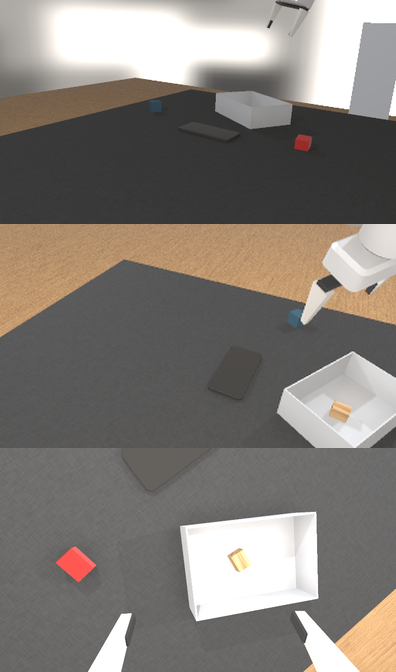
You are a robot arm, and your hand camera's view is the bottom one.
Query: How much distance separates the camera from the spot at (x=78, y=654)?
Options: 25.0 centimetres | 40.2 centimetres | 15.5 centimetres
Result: 40.2 centimetres
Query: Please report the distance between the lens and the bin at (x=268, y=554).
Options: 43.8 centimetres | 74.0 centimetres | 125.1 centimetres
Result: 43.8 centimetres
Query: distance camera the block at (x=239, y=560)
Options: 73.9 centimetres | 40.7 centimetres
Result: 40.7 centimetres
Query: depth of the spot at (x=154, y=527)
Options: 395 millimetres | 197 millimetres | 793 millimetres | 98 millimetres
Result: 395 millimetres
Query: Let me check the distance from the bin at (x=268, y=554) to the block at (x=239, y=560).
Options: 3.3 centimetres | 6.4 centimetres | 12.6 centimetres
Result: 6.4 centimetres
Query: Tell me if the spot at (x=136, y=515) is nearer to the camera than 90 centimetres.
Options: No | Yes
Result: Yes
